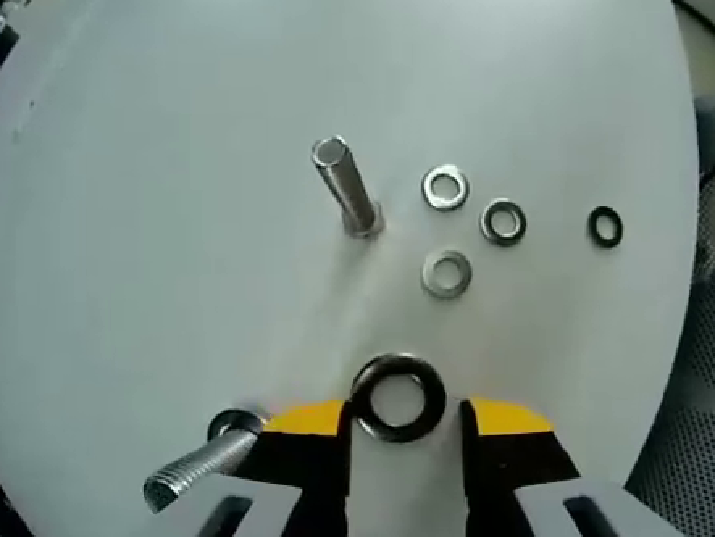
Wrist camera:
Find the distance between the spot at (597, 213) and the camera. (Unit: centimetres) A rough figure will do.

That's 12 cm.

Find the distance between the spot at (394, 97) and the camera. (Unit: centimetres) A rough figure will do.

That's 15 cm.

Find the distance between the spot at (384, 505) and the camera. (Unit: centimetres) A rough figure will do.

That's 12 cm.

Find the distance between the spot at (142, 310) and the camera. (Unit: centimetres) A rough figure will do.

That's 15 cm.

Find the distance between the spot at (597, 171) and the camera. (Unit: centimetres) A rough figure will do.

That's 13 cm.

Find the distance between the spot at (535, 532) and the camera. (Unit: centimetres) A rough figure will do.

That's 4 cm.

